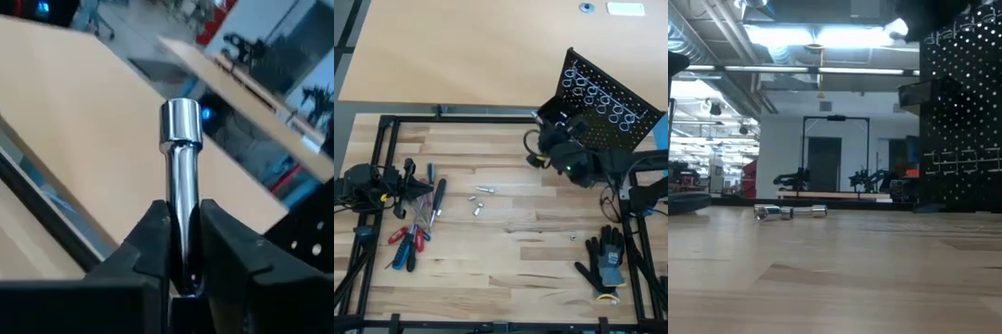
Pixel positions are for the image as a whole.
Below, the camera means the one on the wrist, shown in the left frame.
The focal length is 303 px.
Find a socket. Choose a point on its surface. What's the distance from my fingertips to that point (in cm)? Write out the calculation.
Where the fingertips would meet: at (181, 216), depth ≈ 10.9 cm
Socket: at (180, 176), depth ≈ 10.6 cm
Ahead = object depth - fingertip depth = 10.6 - 10.9 = -0.3 cm
Right of the fingertips ≈ -0.1 cm
Down from the fingertips ≈ -1.4 cm
Distance = √(ahead² + right² + down²) = √((-0.3)² + (-0.1)² + (-1.4)²) = 1.4 cm
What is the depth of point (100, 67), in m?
1.07
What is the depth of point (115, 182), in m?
0.63
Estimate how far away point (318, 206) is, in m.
0.23
